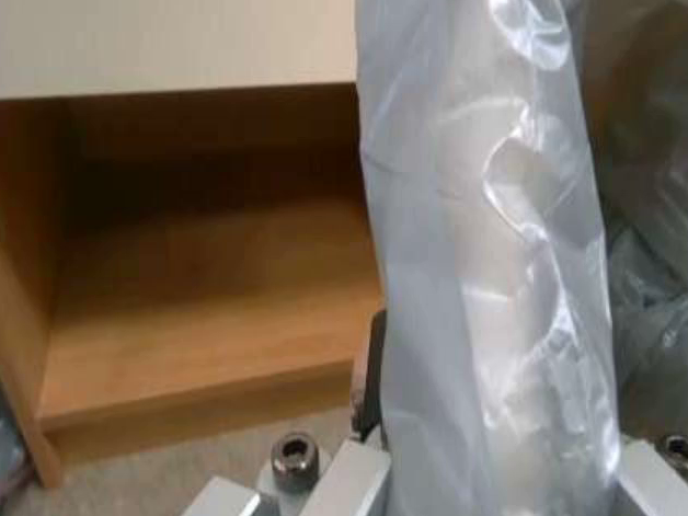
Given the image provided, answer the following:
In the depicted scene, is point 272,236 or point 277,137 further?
point 277,137

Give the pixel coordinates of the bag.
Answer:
[491, 276]

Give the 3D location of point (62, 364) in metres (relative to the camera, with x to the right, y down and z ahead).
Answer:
(-0.237, 0.068, 0.478)

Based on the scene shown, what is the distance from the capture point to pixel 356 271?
1.878 ft

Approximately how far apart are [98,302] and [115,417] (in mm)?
92

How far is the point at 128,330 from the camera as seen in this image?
0.50 m

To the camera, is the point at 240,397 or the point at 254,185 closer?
the point at 240,397

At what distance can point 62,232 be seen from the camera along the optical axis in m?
0.56

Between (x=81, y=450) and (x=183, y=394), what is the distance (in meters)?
0.10

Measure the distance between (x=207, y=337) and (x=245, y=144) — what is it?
0.846ft

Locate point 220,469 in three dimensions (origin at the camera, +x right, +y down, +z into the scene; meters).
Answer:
(-0.113, 0.147, 0.502)

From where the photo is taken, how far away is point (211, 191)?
64.3 cm

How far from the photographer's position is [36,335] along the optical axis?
463 millimetres

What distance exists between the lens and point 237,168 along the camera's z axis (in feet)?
2.21

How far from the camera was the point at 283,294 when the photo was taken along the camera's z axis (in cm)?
54.5

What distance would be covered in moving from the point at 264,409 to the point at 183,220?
0.19 m

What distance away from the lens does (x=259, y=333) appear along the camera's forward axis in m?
0.51

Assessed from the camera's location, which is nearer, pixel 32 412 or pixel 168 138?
pixel 32 412
